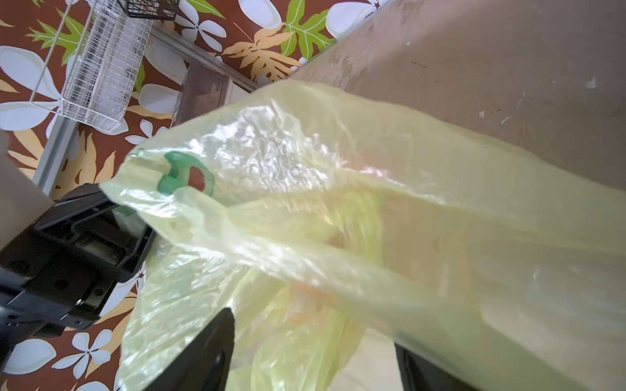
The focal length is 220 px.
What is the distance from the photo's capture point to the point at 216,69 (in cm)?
67.8

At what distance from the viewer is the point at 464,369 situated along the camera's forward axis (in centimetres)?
6.4

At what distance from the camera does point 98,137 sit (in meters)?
0.534

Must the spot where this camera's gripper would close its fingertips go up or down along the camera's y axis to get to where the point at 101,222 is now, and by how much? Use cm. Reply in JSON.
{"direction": "up", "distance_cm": 3.2}

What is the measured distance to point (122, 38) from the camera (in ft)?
1.419

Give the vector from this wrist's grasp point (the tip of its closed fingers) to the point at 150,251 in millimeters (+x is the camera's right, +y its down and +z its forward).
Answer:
(-131, -8, 82)

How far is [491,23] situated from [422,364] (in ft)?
1.098

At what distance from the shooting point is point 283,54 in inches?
23.64

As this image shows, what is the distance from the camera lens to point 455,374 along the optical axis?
0.061 m

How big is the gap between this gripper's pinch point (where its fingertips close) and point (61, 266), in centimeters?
17.5

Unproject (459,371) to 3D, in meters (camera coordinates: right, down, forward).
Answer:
(0.041, 0.046, 0.062)

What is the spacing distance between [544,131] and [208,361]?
0.284 meters

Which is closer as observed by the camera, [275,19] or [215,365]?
[215,365]

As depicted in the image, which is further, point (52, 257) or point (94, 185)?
point (94, 185)

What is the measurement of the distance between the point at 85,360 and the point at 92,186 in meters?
0.633

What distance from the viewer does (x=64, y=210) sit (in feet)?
0.484

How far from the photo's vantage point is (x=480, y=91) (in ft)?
0.779

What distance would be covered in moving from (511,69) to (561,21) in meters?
0.045

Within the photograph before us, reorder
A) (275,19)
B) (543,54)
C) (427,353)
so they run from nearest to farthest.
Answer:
(427,353), (543,54), (275,19)

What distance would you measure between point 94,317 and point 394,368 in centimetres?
25.8

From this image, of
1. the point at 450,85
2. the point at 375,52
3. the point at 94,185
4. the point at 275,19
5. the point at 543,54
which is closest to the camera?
the point at 94,185

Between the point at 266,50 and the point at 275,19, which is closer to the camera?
the point at 275,19

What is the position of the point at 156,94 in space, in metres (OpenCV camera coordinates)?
(-0.432, -0.260, 0.608)

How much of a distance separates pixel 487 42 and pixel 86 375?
3.160 ft

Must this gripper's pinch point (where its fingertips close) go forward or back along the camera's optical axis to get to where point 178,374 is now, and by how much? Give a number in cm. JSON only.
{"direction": "back", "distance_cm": 3.4}

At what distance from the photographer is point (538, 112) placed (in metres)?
0.197

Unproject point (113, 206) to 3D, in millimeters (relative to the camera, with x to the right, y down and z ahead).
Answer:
(-138, 7, 152)
